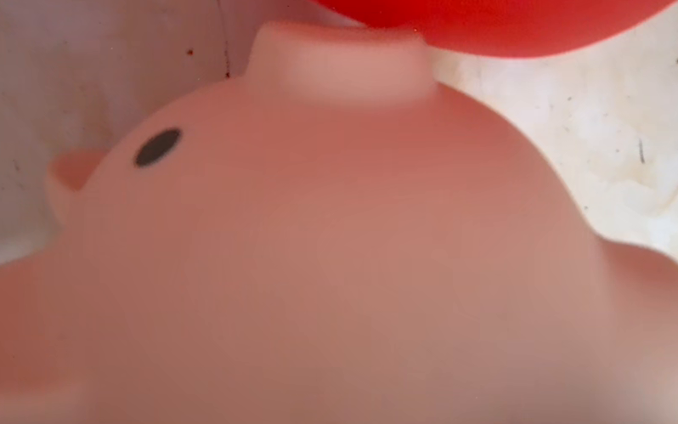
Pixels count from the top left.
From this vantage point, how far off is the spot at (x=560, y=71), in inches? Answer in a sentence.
The spot at (x=560, y=71) is at a depth of 7 inches.
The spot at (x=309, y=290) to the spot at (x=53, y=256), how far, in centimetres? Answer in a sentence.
Taking depth into account, the spot at (x=309, y=290) and the spot at (x=53, y=256) are 4 centimetres apart.
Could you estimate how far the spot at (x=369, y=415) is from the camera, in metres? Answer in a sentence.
The distance from the camera to the spot at (x=369, y=415) is 0.07 metres.
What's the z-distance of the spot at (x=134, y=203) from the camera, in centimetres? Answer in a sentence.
Relative to the camera, the spot at (x=134, y=203) sits at a depth of 8 centimetres.
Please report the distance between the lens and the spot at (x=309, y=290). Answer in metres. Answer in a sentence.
The spot at (x=309, y=290) has a depth from the camera of 0.07 metres.
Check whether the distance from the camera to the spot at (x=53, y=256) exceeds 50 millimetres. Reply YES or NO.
YES.
